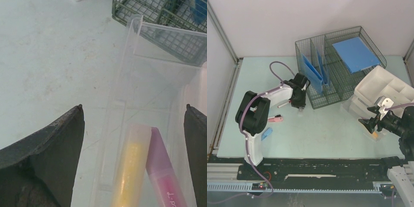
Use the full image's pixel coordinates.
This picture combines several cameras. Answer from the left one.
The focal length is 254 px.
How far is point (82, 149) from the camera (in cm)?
37.2
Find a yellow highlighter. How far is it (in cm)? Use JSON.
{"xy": [129, 176], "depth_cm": 21.1}
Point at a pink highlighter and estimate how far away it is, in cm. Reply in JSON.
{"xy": [168, 185], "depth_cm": 21.9}
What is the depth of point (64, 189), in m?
0.105
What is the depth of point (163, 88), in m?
0.434
